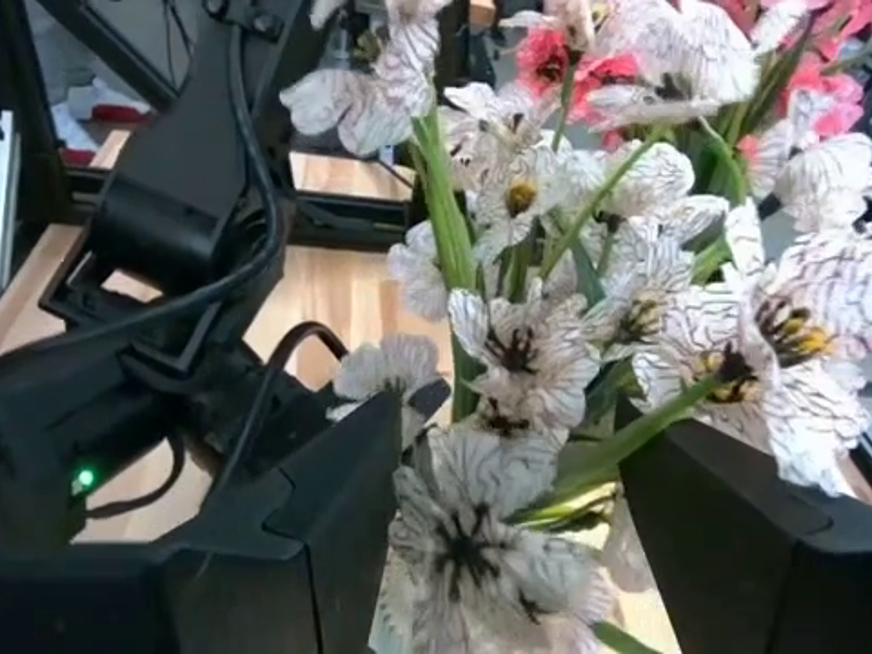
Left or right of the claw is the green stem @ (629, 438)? right
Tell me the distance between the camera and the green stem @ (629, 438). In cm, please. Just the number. 10
